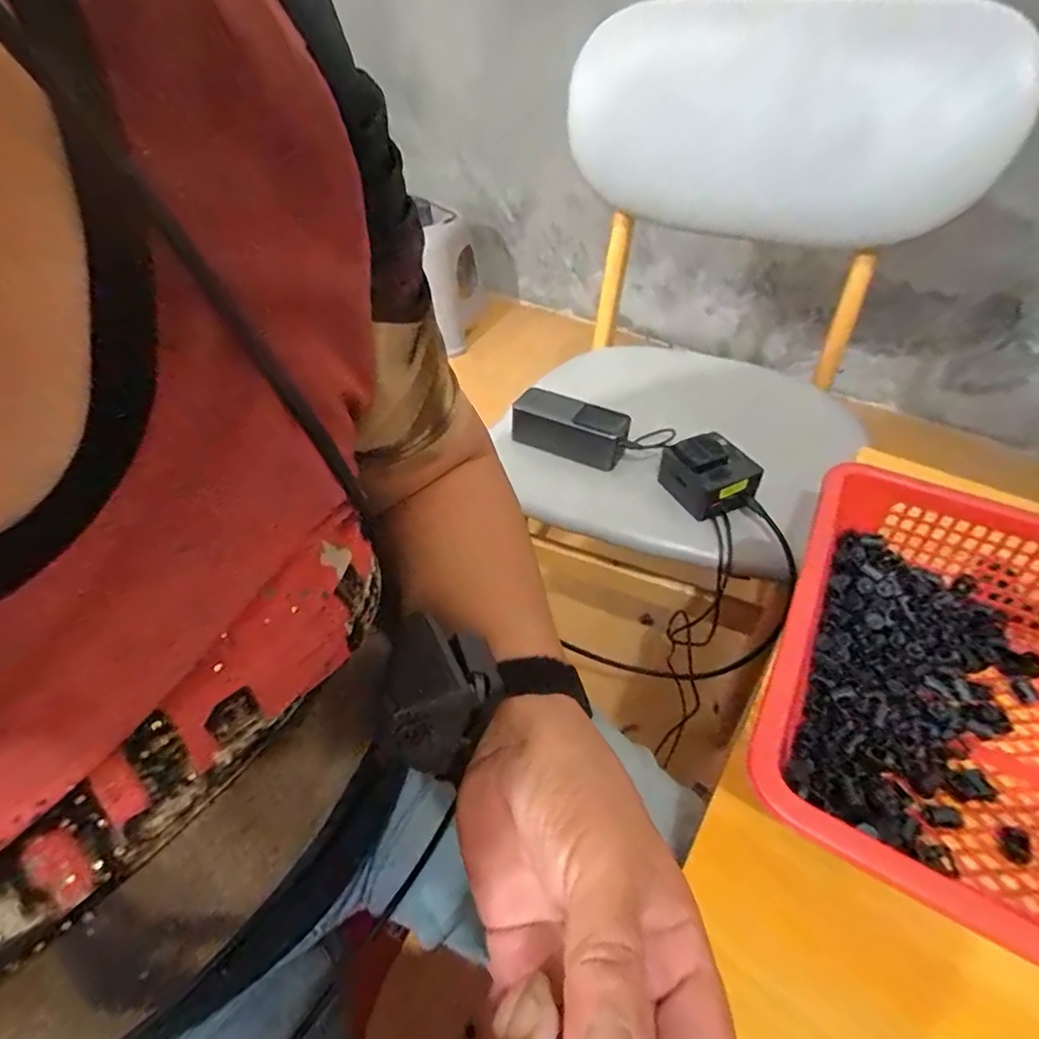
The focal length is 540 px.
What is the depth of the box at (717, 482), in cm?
55.7
